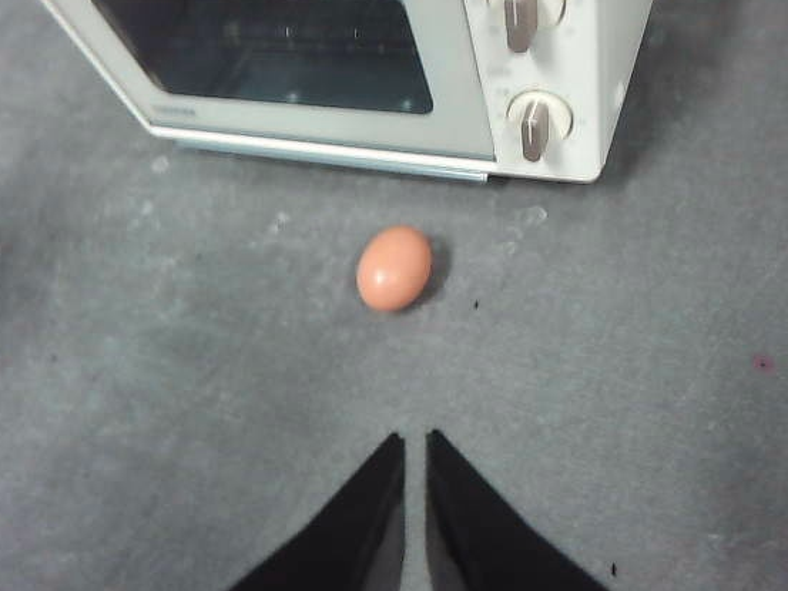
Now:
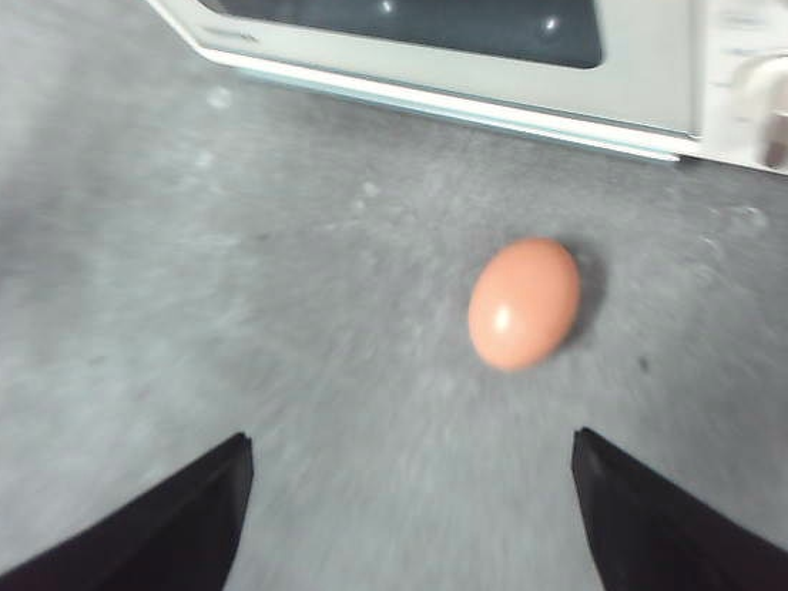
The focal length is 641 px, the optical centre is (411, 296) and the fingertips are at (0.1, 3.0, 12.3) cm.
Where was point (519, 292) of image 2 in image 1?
[390, 258]
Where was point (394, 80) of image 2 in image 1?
[298, 137]
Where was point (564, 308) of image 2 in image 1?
[423, 268]
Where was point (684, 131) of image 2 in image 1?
[488, 156]
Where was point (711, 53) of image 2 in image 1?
[490, 95]
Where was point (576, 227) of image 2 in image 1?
[430, 228]
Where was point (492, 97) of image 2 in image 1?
[368, 143]
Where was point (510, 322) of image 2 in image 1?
[385, 277]
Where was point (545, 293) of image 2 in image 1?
[408, 258]
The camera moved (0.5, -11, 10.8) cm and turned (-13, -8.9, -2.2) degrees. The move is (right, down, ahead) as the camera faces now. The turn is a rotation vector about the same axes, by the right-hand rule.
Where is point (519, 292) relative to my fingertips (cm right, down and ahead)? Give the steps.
Same point in image 1: (390, 258)
Lens distortion: small
Corrected for the turn = (390, 258) rotated by (13, 8.9, 2.2) degrees = (496, 107)
Shift in y = 107 - 292 = -185 px
Pixels from centre = 107 - 296 = -189 px
Depth = (focal length × move down - pixels from centre × move ahead) / shift = (641 × (-11) - (-189) × 10.8) / (-185) = (-7051 - (-2041.2)) / (-185) = -5009.8 / (-185) = 27.1 cm
Right of the camera = (x - centre x) × depth / focal length = (519 - 411) × 27.1 / 641 = 4.6 cm
Down from the camera = (y - centre y) × depth / focal length = (292 - 296) × 27.1 / 641 = -0.2 cm
Offset = (right, down, depth) - fingertips = (4.6, -0.2, 27.1) - (0.1, 3.0, 12.3) = (4.5, -3.2, 14.8) cm
If I closed now, would that point be between the fingertips? no
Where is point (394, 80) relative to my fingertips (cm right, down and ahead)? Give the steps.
Same point in image 1: (298, 137)
Lens distortion: small
Corrected for the turn = (298, 137) rotated by (13, 8.9, 2.2) degrees = (403, -29)
Shift in y = -29 - 80 = -109 px
Pixels from centre = -29 - 296 = -325 px
Depth = (focal length × move down - pixels from centre × move ahead) / shift = (641 × (-11) - (-325) × 10.8) / (-109) = (-7051 - (-3510)) / (-109) = -3541 / (-109) = 32.5 cm
Right of the camera = (x - centre x) × depth / focal length = (394 - 411) × 32.5 / 641 = -0.9 cm
Down from the camera = (y - centre y) × depth / focal length = (80 - 296) × 32.5 / 641 = -11.0 cm
Offset = (right, down, depth) - fingertips = (-0.9, -11.0, 32.5) - (0.1, 3.0, 12.3) = (-1.0, -14.0, 20.2) cm
If I closed now, would that point be between the fingertips? no
